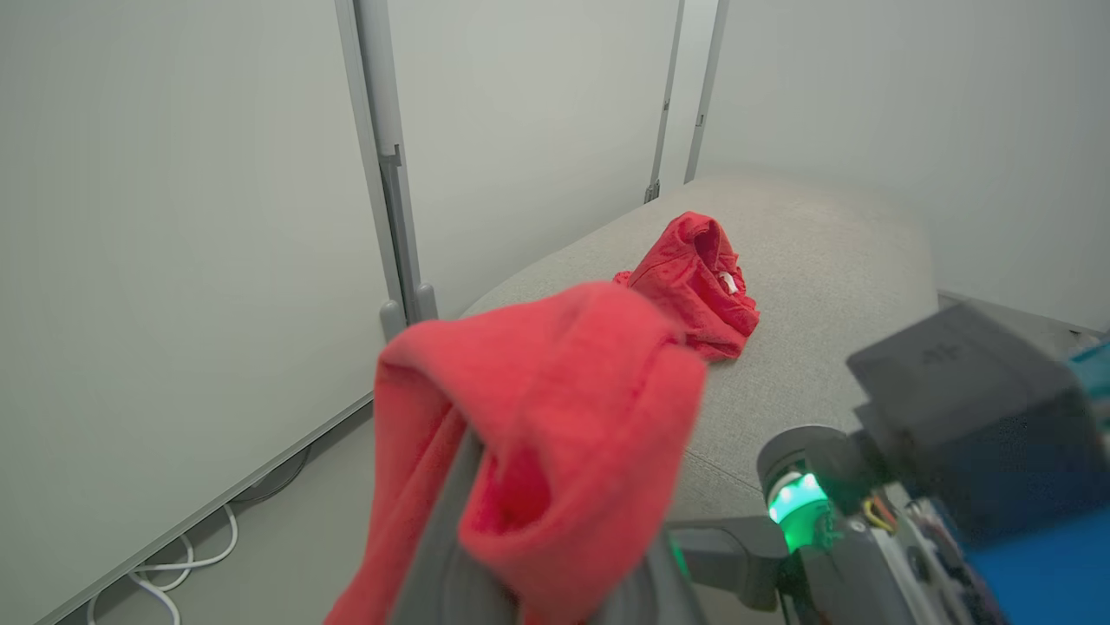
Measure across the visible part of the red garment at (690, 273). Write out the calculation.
Physical size: about 13.8 cm
Opposite edges: (655, 243), (754, 328)
Size in the image = sqrt((754 - 655)^2 + (328 - 243)^2) = 130 px
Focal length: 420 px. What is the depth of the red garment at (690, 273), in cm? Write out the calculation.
Depth = focal length * physical size / size in the image = 420 * 13.8 / 130 = 44.6 cm
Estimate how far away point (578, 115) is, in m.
1.04
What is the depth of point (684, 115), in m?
1.40
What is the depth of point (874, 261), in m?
0.68
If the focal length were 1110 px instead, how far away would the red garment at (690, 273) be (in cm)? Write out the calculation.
Depth = focal length * physical size / size in the image = 1110 * 13.8 / 130 = 117.8 cm
